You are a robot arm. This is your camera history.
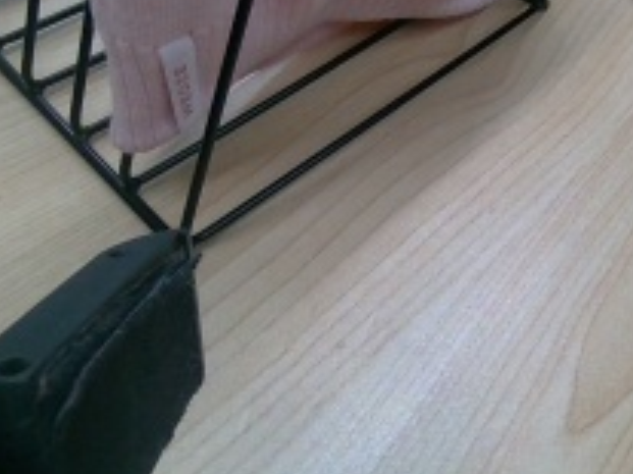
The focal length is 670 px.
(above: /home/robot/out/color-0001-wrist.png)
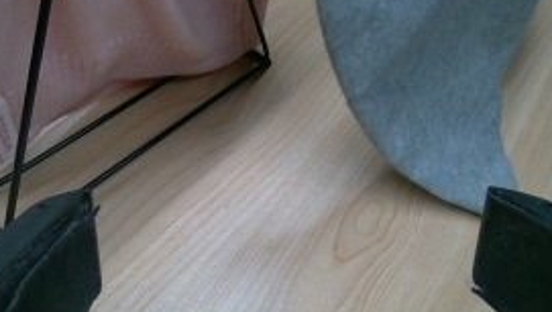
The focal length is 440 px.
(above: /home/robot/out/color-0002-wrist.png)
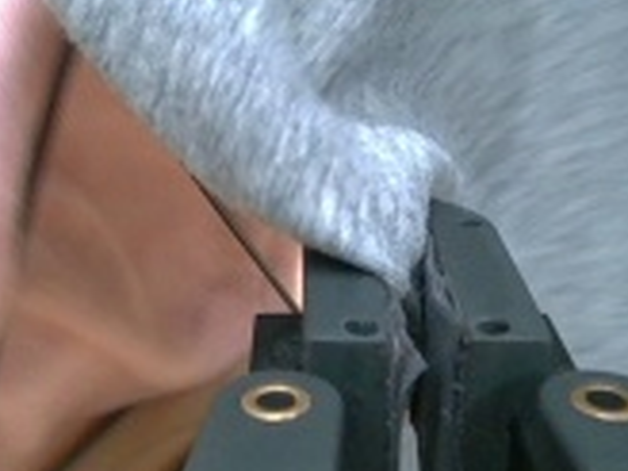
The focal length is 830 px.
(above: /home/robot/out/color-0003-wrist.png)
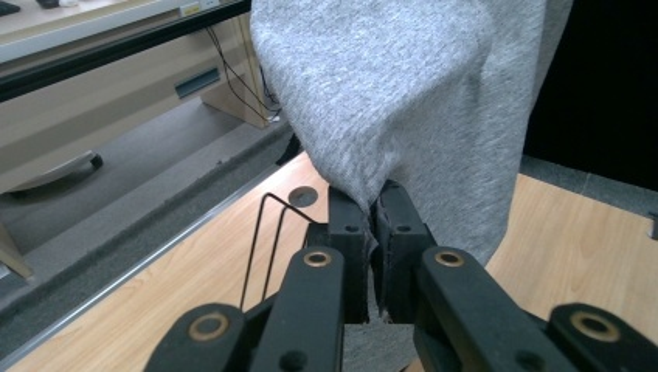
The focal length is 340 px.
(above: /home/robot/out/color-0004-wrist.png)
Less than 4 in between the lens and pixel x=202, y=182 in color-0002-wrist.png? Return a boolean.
False
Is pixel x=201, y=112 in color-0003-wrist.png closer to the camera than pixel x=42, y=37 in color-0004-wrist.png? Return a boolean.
True
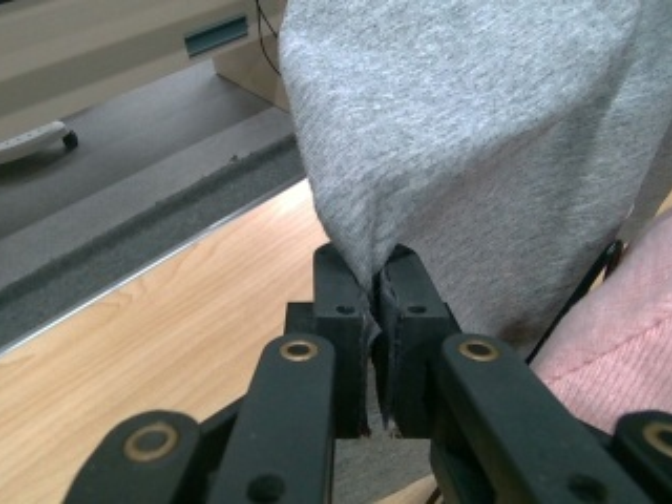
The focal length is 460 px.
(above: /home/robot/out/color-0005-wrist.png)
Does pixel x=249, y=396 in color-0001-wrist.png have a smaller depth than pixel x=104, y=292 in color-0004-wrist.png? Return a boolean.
True
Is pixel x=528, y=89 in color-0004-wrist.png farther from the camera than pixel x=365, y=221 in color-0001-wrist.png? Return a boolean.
False
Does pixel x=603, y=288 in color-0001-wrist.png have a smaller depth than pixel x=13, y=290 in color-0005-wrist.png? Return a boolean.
True
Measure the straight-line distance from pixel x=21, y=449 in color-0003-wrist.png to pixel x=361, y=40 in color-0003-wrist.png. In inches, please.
7.8
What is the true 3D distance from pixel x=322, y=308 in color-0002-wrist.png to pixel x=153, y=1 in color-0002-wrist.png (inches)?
6.0
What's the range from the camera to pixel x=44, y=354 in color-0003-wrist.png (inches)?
9.1
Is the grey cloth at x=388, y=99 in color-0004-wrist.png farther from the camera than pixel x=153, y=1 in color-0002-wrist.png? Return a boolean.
False
